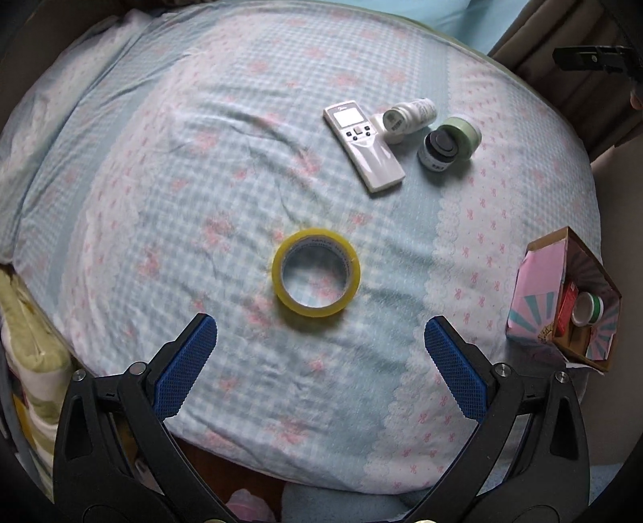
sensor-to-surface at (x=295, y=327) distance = 26.3cm
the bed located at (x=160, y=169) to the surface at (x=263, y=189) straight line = 16.8cm
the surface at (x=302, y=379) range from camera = 25.1cm
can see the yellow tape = yep
